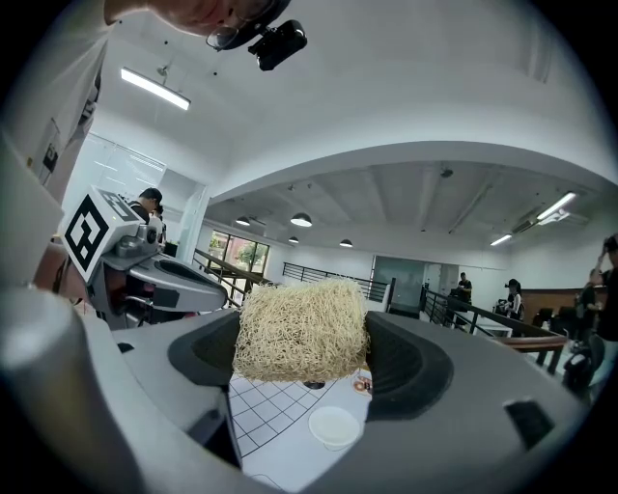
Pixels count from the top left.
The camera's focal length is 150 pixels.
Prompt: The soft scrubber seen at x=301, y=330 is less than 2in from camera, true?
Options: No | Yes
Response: No

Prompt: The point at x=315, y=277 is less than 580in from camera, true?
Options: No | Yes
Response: Yes

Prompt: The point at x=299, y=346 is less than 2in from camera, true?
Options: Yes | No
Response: No

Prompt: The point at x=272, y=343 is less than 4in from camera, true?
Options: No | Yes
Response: Yes

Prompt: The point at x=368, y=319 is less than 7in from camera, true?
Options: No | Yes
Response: Yes

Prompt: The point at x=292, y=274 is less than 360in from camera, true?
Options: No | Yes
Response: Yes

